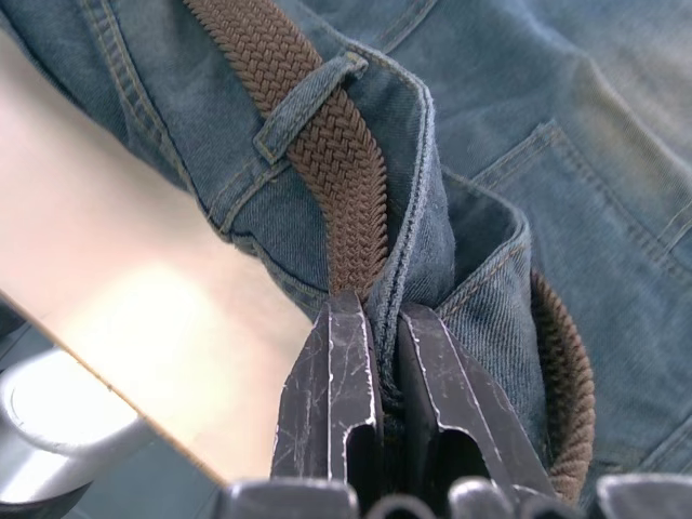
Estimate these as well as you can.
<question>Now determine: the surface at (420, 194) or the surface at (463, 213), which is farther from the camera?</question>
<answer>the surface at (463, 213)</answer>
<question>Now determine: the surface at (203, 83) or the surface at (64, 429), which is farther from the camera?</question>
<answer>the surface at (64, 429)</answer>
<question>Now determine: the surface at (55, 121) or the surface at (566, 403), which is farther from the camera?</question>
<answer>the surface at (55, 121)</answer>
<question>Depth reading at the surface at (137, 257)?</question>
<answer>about 17.2 centimetres</answer>
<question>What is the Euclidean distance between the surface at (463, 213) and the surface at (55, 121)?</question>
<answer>about 17.2 centimetres</answer>
